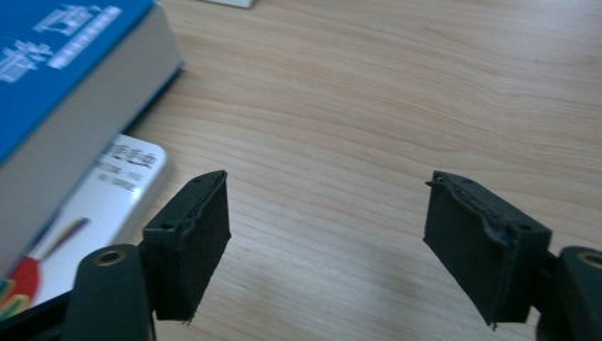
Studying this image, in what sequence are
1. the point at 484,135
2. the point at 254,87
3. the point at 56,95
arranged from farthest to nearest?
the point at 254,87
the point at 484,135
the point at 56,95

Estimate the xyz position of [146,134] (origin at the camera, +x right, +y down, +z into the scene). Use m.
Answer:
(-0.085, -0.020, 0.170)

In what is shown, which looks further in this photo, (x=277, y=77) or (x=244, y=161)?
(x=277, y=77)

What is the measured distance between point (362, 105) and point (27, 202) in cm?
15.9

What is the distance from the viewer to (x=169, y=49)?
6.95 inches

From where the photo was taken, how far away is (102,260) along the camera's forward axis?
0.059 meters

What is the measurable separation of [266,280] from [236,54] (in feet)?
0.475

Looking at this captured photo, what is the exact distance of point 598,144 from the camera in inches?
5.86

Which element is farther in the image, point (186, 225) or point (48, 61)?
point (48, 61)

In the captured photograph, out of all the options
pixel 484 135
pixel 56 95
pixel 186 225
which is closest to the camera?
pixel 186 225

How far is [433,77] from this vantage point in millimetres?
180

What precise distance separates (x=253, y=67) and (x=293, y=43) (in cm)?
3.3

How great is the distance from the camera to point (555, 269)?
0.061 meters

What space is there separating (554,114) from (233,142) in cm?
16.9

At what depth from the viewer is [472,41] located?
0.636 feet

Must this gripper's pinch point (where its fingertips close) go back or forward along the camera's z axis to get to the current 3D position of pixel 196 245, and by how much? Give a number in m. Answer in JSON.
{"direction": "back", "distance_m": 0.043}

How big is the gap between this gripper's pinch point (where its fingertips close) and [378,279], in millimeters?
45

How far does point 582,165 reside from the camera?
143 millimetres

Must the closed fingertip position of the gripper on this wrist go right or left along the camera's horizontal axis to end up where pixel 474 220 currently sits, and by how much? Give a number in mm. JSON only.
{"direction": "right", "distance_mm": 32}

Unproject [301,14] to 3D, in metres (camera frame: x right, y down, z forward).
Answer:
(0.001, -0.111, 0.220)

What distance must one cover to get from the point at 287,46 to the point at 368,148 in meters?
0.094

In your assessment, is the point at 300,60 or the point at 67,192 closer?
the point at 67,192

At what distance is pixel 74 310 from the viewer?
0.048 m

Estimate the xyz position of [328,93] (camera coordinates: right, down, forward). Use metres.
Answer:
(0.016, -0.044, 0.178)

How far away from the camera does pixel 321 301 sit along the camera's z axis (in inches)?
4.73

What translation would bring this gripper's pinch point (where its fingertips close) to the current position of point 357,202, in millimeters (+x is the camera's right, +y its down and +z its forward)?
(17, 8, 29)

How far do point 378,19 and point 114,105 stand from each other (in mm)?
173
